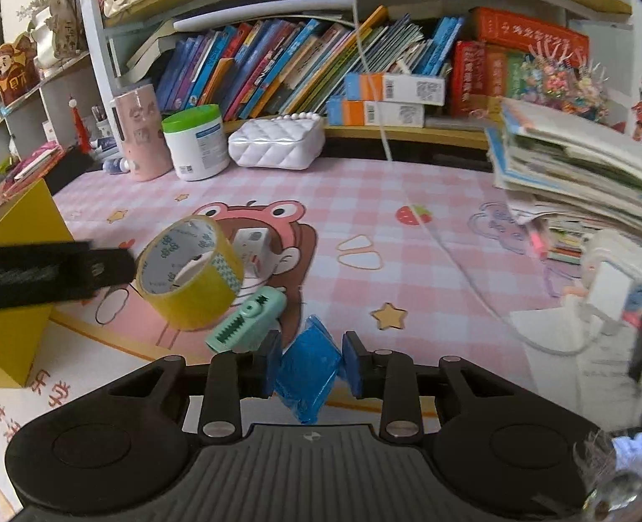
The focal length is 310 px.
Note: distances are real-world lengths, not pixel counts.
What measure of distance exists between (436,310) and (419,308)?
0.01 m

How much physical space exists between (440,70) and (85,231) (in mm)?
619

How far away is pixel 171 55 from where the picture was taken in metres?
0.49

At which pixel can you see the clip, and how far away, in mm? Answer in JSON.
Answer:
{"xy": [248, 323], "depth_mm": 216}

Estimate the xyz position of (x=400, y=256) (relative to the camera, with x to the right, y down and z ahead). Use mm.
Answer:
(73, -5, 283)

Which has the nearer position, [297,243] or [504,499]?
[504,499]

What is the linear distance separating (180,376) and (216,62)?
60.1 centimetres

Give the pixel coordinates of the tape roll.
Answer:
[192, 275]

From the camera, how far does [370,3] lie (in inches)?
15.43

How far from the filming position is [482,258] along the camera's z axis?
0.27 metres

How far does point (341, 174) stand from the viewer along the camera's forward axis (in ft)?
1.37

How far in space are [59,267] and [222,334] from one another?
0.491ft

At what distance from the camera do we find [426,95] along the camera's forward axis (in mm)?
396

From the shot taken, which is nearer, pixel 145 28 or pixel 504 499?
pixel 504 499

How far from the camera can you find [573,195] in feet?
0.68

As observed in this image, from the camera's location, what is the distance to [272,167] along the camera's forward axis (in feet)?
1.41

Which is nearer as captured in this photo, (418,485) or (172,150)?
(418,485)

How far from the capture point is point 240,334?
0.689ft

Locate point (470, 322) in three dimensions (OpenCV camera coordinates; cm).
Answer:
(11.6, 4.7, 21.9)
